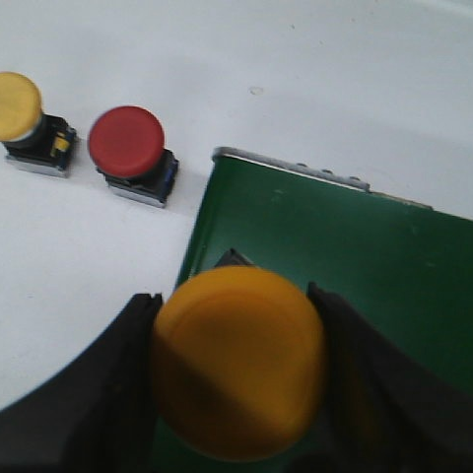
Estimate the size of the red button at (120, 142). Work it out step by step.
True size ≈ 3.7 cm
Edges: (89, 142), (164, 142)
Size in pixels = 164 − 89 = 75 px
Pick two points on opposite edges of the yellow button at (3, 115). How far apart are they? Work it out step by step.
True size ≈ 3.6 cm
Edges: (3, 72), (3, 141)
Size in pixels = 141 − 72 = 69 px
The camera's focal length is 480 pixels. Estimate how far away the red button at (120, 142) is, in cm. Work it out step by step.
Depth = focal length × true size ÷ size in pixels = 480 × 3.7 ÷ 75 = 23.7 cm
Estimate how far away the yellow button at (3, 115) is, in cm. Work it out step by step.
Depth = focal length × true size ÷ size in pixels = 480 × 3.6 ÷ 69 = 25.0 cm
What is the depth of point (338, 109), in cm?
32.6
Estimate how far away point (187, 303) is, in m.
0.103
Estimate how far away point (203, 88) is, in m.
0.329
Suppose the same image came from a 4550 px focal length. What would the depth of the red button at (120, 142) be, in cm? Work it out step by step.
Depth = focal length × true size ÷ size in pixels = 4550 × 3.7 ÷ 75 = 224.5 cm
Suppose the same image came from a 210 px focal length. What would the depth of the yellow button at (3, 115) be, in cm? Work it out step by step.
Depth = focal length × true size ÷ size in pixels = 210 × 3.6 ÷ 69 = 11.0 cm
